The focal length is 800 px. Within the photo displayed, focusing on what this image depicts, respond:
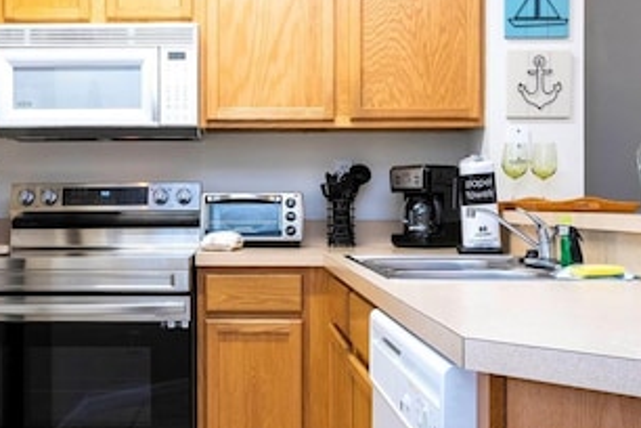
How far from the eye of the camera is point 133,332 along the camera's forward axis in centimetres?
258

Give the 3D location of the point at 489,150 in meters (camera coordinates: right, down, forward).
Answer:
(0.61, -0.24, 3.08)

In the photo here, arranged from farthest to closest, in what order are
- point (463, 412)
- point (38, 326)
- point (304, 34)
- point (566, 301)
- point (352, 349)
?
point (304, 34)
point (38, 326)
point (352, 349)
point (566, 301)
point (463, 412)

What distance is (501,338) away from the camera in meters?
1.07

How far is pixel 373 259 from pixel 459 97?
93 cm

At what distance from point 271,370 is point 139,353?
45cm

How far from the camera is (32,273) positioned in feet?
8.31

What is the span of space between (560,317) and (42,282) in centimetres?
179

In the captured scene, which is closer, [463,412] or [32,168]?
[463,412]

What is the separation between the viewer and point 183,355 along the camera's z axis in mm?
2596

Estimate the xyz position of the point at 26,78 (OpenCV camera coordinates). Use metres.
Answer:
(-1.08, -0.50, 2.81)

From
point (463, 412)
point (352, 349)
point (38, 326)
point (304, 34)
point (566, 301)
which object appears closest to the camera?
point (463, 412)

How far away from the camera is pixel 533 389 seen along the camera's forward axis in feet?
3.45

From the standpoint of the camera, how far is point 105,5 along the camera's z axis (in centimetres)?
292

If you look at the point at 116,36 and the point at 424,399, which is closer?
the point at 424,399

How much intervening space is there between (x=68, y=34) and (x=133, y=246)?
837mm

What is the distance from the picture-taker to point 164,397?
102 inches

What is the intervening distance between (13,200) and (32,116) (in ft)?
1.32

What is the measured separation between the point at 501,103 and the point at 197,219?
1211 millimetres

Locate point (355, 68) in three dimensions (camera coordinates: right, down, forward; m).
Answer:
(0.12, -0.55, 3.02)

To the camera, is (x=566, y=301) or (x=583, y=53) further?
(x=583, y=53)

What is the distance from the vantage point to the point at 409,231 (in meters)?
3.07

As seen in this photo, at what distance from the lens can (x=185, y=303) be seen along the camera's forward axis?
8.51ft
